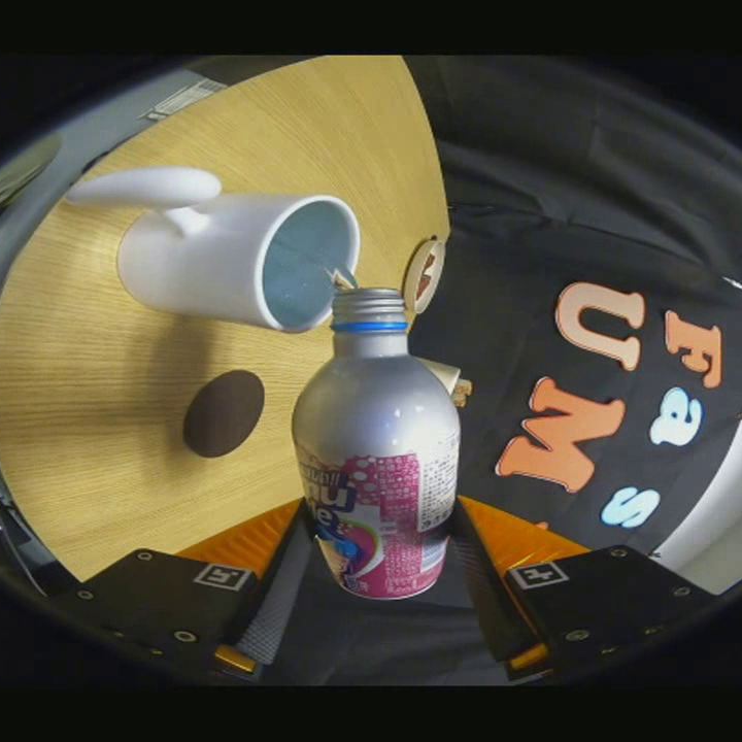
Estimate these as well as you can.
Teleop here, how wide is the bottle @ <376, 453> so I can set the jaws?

6.2 cm

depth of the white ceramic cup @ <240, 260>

11.5 cm

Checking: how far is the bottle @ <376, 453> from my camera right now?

10.7 cm

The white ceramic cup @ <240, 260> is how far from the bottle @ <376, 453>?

9.8 cm

